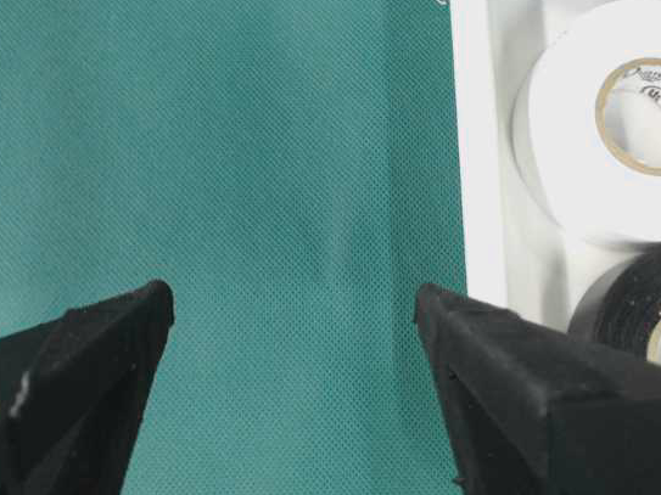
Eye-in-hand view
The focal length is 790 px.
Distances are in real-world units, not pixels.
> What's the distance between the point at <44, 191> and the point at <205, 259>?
54 mm
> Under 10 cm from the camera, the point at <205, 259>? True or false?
False
